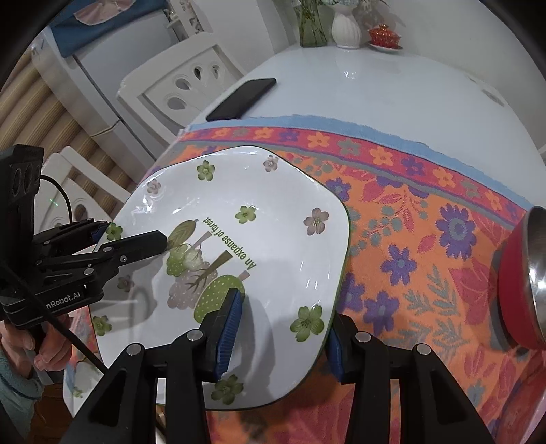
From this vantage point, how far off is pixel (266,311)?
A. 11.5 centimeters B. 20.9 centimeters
A

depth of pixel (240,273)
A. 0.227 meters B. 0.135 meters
B

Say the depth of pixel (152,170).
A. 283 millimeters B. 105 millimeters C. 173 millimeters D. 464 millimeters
A

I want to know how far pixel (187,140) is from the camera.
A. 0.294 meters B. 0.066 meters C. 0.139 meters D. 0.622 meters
A

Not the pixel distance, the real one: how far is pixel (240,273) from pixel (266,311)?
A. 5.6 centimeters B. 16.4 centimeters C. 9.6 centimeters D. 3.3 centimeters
D

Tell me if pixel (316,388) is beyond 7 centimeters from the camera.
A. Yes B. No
A

